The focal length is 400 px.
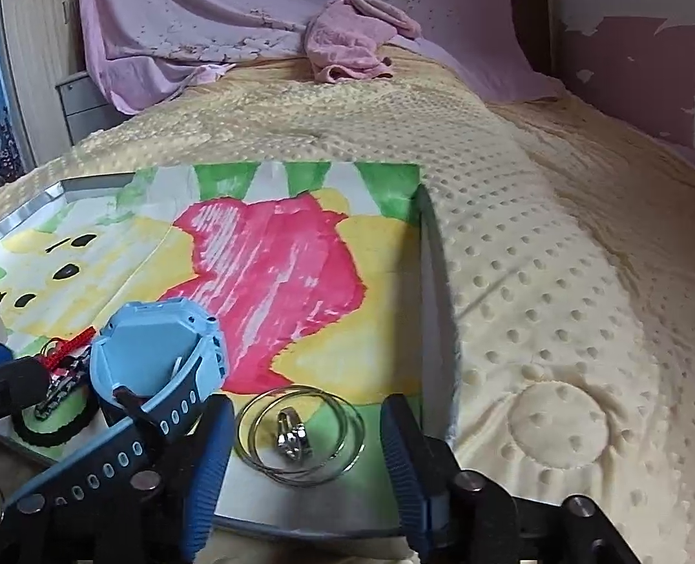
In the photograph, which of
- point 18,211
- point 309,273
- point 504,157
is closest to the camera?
point 309,273

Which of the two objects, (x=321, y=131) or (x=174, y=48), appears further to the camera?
(x=174, y=48)

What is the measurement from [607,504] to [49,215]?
0.458 m

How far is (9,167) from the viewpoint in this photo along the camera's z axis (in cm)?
84.5

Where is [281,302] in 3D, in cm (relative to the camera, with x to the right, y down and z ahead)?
(-3.6, 1.1, 21.6)

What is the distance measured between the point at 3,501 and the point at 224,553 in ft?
0.335

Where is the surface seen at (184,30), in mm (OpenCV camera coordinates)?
(-522, -870, 1069)

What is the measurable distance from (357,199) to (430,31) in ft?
4.446

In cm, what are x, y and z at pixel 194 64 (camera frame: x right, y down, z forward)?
(-46.2, -70.0, 105.1)

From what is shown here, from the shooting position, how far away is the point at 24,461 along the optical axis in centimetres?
11.5

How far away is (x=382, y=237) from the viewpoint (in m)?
0.261

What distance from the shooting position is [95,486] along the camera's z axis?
7.7cm

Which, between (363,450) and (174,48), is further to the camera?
(174,48)

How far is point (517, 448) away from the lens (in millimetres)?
141

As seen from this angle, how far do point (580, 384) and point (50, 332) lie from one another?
290 mm

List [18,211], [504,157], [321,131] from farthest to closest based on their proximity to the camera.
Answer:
1. [321,131]
2. [504,157]
3. [18,211]

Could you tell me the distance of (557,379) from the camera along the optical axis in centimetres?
17.0

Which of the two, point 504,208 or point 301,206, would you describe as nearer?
point 301,206

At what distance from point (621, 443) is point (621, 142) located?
91.0cm

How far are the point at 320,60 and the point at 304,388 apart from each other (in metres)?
1.015

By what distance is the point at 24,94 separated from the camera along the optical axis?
0.891 metres

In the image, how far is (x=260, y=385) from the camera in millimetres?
166

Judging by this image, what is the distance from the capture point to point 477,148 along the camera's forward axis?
45.3cm
